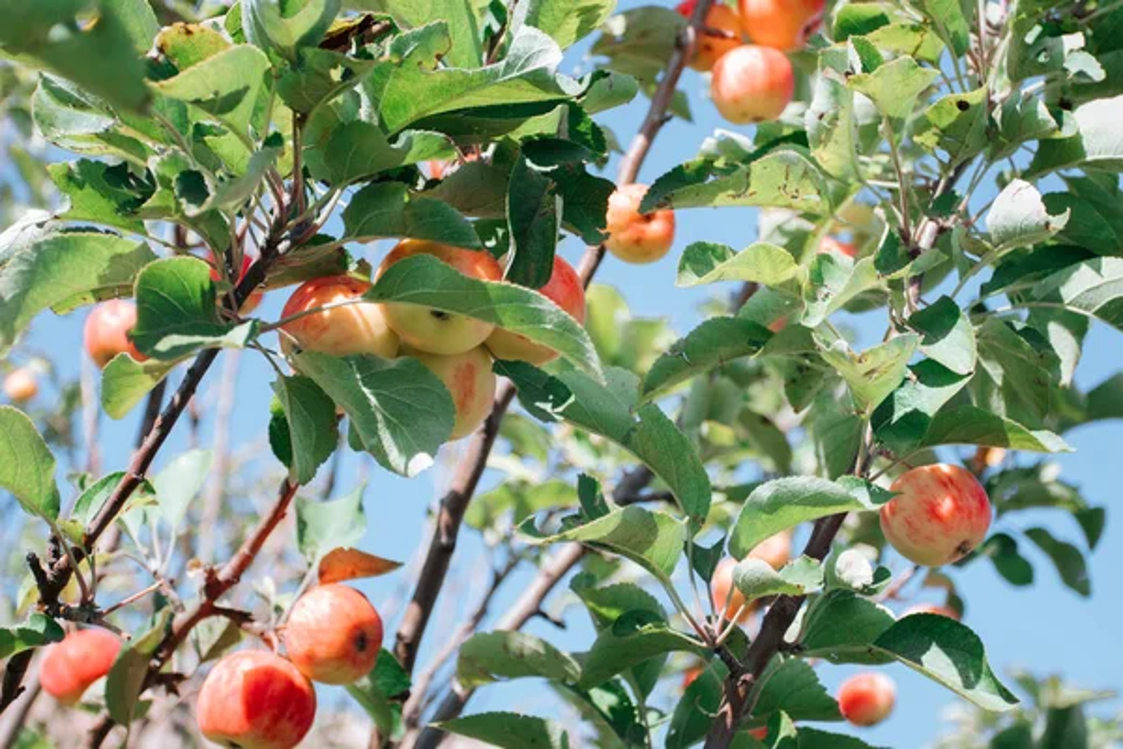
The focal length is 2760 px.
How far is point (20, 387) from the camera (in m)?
3.266
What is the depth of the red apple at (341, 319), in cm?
137.9
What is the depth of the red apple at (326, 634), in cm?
154.9
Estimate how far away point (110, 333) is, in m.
1.601
